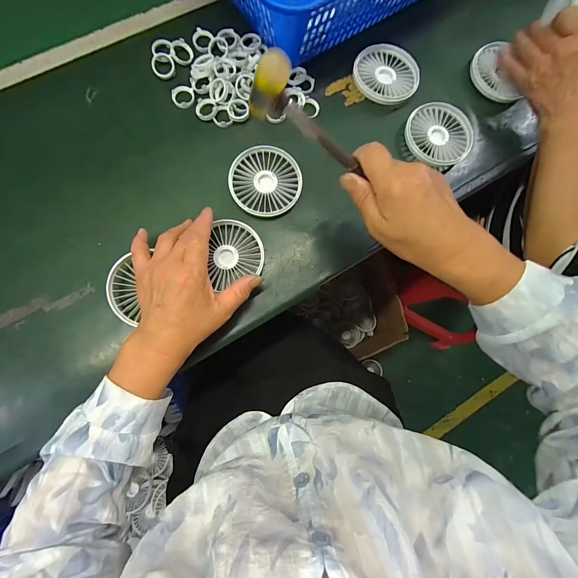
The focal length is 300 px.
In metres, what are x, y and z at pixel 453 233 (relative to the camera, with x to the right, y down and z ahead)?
(0.132, -0.045, 0.239)

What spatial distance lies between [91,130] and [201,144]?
13.3 cm

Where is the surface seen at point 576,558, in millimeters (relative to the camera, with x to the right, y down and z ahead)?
(139, 130, 144)

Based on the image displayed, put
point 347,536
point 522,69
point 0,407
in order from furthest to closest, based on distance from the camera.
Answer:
point 522,69, point 0,407, point 347,536

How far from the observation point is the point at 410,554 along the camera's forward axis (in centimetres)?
16.3

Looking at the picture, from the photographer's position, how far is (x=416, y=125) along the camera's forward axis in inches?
14.93

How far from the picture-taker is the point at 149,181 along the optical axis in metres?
0.36

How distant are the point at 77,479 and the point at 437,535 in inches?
11.15

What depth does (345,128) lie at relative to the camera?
0.39 meters

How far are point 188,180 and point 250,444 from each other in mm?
318

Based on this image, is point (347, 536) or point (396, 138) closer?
point (347, 536)

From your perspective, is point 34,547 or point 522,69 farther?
point 522,69

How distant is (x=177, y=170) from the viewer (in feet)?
1.19

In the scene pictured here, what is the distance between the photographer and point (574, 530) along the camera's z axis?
0.16m

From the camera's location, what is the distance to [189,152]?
1.206 feet

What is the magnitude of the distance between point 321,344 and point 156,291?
0.911 feet

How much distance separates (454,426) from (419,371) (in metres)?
0.21

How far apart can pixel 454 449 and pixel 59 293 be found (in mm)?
421

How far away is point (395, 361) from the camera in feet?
3.43

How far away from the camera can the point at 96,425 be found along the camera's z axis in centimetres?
26.3

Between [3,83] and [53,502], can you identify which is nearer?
[53,502]

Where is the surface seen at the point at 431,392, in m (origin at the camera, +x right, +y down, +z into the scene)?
(0.501, 0.364, 1.044)

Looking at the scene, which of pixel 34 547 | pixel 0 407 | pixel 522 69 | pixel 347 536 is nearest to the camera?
pixel 347 536
